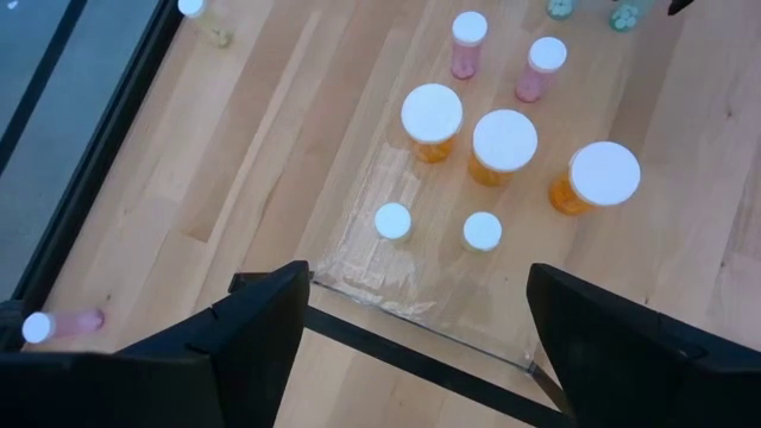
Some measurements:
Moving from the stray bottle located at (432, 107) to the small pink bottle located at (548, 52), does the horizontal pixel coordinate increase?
Yes

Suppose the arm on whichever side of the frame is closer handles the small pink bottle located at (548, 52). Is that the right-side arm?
Yes

